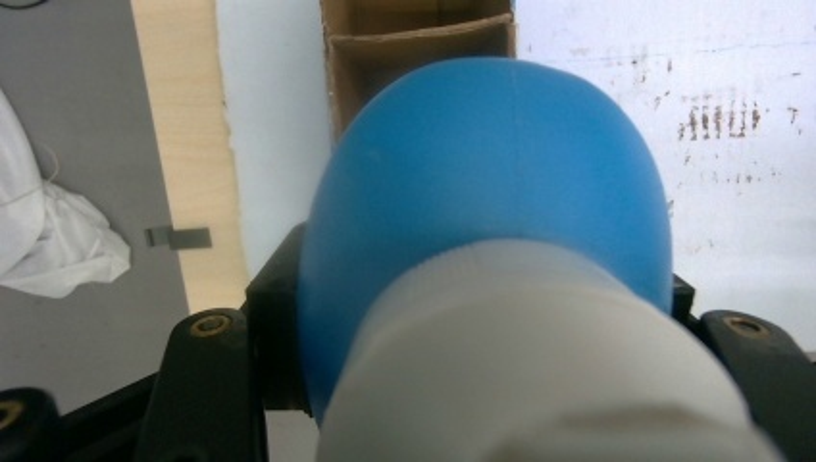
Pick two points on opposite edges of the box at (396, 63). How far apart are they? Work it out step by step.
True size ~ 9.7 cm
Edges: (328, 70), (512, 53)
Apparent size = sqrt((512 - 328)**2 + (70 - 53)**2) = 185 px
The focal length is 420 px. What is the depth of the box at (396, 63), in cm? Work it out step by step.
Distance from the camera = focal length * true size / apparent size = 420 * 9.7 / 185 = 22.0 cm
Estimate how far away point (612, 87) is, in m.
0.370
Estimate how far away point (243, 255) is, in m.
0.435
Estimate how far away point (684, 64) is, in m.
0.365
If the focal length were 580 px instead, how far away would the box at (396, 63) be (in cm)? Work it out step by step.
Distance from the camera = focal length * true size / apparent size = 580 * 9.7 / 185 = 30.4 cm
